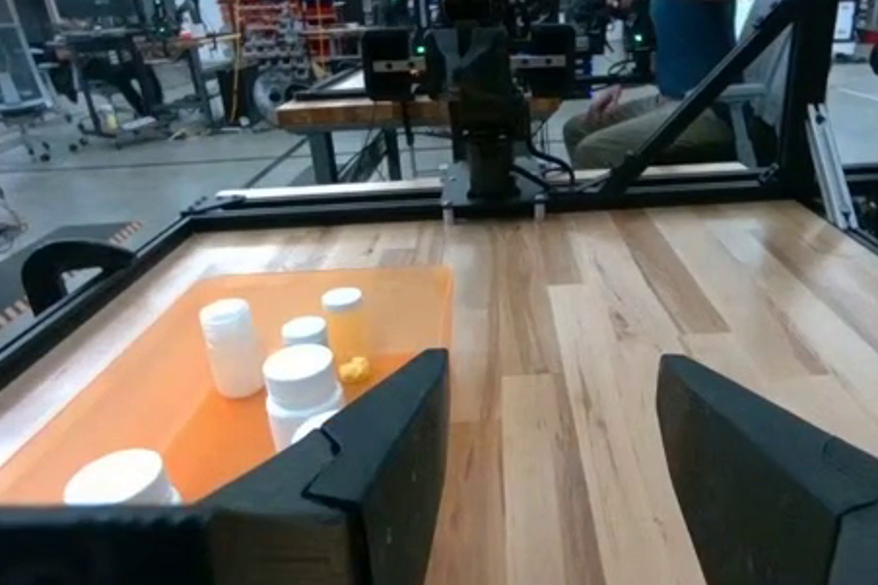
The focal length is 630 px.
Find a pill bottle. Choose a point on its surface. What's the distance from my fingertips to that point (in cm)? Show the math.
Where the fingertips would meet: pixel (564, 388), depth ≈ 11.0 cm
Pill bottle: pixel (123, 479), depth ≈ 25.3 cm
Forward = object depth - fingertip depth = 25.3 - 11.0 = 14.3 cm
Right of the fingertips ≈ -16.5 cm
Down from the fingertips ≈ 6.2 cm
Straight-line distance = √(forward² + right² + down²) = √(14.3² + (-16.5)² + 6.2²) = 22.7 cm
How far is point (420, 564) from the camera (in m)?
0.09
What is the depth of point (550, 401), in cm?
40.9
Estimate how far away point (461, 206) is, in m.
0.74
